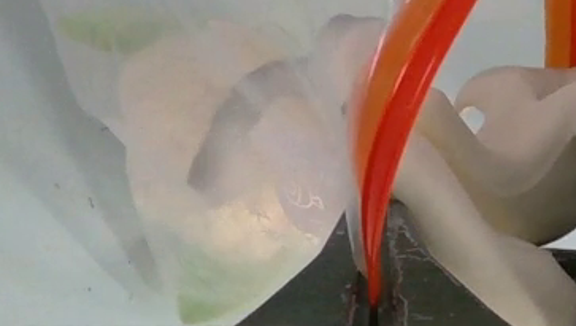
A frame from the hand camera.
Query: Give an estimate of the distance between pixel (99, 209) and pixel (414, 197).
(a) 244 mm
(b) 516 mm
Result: (a) 244 mm
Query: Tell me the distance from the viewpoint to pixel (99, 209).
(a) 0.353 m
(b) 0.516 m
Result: (a) 0.353 m
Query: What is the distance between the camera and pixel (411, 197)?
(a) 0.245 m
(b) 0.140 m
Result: (b) 0.140 m
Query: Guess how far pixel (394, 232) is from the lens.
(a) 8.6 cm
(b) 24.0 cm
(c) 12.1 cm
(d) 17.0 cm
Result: (c) 12.1 cm
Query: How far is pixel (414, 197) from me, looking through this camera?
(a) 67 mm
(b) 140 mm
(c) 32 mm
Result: (b) 140 mm
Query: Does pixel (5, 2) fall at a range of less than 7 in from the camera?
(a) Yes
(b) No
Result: (b) No
